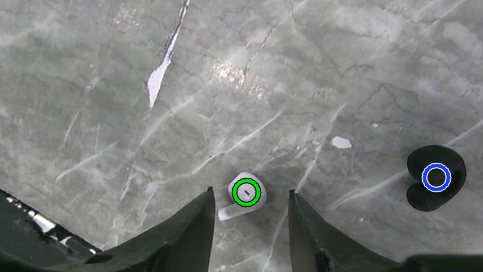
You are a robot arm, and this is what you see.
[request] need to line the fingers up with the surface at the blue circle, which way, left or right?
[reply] Right
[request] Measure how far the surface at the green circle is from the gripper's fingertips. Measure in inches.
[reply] 0.2 inches
